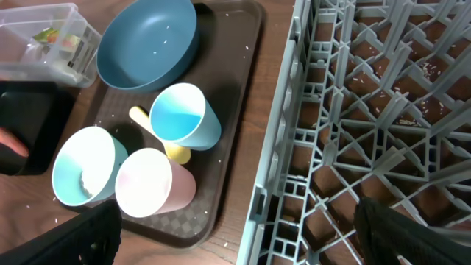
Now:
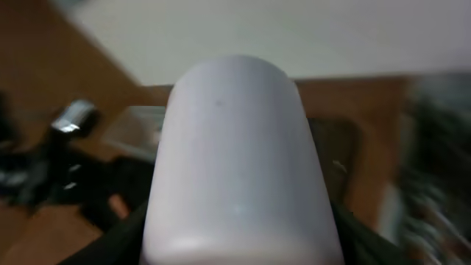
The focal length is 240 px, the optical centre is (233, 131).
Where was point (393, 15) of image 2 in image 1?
out of view
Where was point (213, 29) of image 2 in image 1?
out of view
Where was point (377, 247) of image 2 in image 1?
on the gripper
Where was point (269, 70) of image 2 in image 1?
out of view
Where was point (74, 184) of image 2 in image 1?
out of view
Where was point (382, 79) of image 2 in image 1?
out of view
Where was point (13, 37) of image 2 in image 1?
out of view
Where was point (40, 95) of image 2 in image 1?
out of view
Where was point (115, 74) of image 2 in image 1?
out of view
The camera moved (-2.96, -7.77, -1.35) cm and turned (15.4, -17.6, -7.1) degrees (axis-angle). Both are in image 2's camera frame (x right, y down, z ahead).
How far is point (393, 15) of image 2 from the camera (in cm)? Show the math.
Same point in image 1: out of view, so can't triangulate
Depth by eye ≈ 36.3 cm
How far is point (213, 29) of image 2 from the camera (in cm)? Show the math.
Same point in image 1: out of view, so can't triangulate
Depth by eye ≈ 56.5 cm
